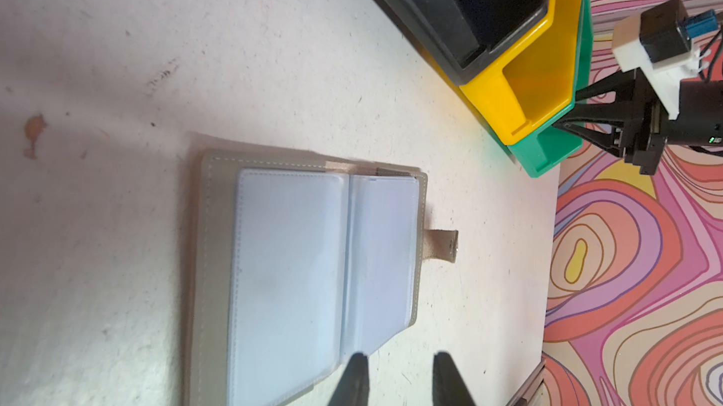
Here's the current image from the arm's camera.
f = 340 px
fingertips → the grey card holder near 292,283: 7.3 cm
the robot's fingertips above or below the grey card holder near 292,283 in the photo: below
